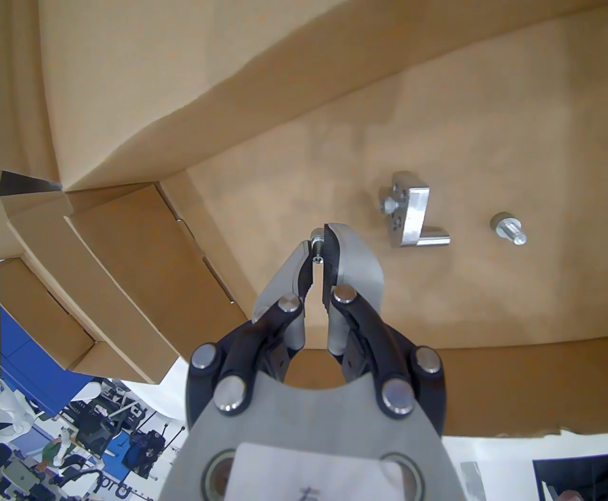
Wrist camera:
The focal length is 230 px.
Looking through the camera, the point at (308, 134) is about 133mm away.
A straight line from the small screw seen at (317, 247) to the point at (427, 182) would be 72mm long.
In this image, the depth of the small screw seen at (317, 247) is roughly 124mm.
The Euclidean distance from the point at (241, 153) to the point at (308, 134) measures 48mm.
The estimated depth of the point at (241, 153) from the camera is 149mm.
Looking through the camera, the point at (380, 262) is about 159mm away.
